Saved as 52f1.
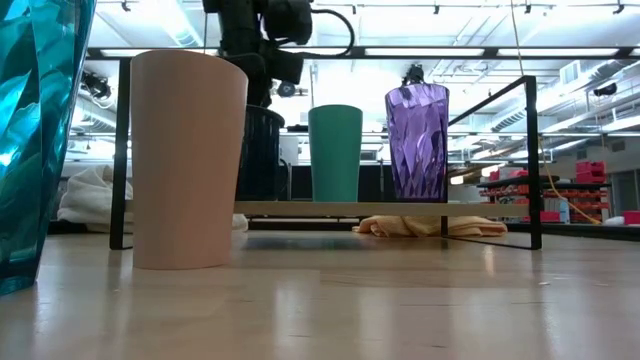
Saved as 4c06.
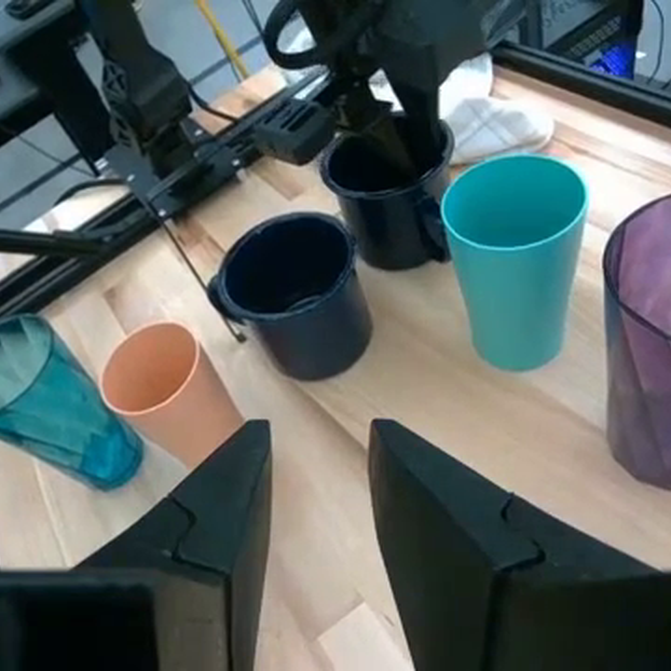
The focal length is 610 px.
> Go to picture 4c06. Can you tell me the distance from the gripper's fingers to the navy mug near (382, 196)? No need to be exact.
36 cm
